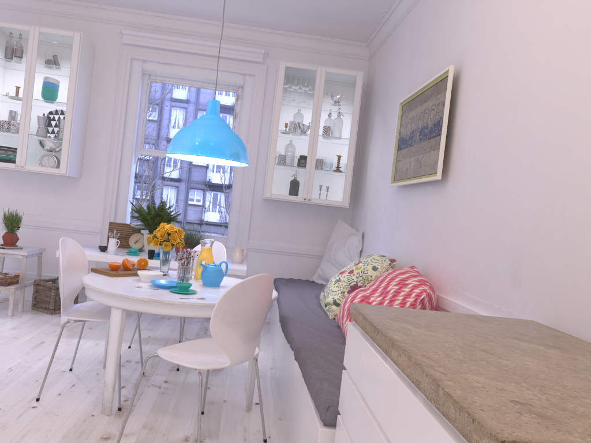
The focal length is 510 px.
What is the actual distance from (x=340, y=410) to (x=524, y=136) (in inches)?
51.2

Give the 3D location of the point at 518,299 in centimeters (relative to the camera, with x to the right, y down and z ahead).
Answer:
(86, 30, 198)

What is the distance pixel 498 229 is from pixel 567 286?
534 millimetres

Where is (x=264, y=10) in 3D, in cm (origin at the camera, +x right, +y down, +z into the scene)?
(-29, -192, 467)

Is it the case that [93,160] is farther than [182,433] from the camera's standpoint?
Yes

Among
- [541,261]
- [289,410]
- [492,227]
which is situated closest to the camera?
[541,261]

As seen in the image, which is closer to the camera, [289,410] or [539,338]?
[539,338]

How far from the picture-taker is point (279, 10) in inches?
182

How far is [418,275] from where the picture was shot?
8.99 feet

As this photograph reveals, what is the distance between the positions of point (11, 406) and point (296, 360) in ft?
4.76

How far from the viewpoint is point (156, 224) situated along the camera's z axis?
4.55 meters

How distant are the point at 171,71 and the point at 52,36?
109cm

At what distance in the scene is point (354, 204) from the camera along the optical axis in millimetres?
5283

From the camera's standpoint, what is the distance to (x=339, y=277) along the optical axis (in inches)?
134

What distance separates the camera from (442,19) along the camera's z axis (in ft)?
10.5

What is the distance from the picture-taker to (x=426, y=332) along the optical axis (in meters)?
1.38

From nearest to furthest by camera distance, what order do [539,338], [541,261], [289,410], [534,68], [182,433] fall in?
1. [539,338]
2. [541,261]
3. [534,68]
4. [182,433]
5. [289,410]

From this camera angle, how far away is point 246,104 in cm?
522

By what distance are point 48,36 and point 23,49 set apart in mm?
245

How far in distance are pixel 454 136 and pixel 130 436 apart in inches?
88.3

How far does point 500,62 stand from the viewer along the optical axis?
235 cm

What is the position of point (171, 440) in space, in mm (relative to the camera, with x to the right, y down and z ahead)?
(-582, 1027, 2395)

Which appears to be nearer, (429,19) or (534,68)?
(534,68)
